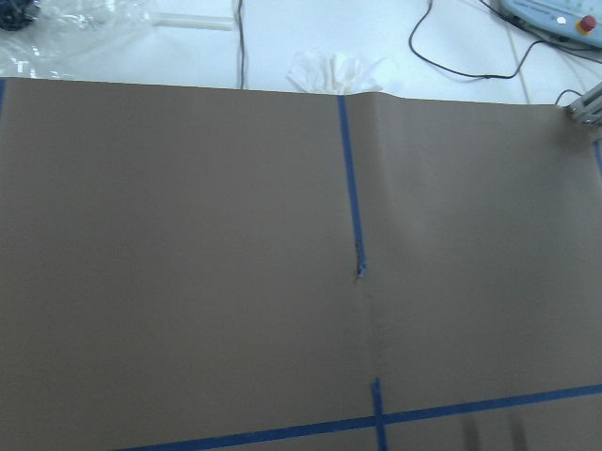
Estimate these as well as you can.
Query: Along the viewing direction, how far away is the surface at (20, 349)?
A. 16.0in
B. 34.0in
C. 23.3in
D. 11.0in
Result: A. 16.0in
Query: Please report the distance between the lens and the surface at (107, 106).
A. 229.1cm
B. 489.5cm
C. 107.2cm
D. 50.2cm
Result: D. 50.2cm
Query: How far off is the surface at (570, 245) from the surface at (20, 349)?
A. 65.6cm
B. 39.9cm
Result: A. 65.6cm
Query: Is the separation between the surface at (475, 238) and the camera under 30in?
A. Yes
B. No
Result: A. Yes
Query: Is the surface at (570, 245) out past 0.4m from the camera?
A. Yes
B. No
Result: A. Yes
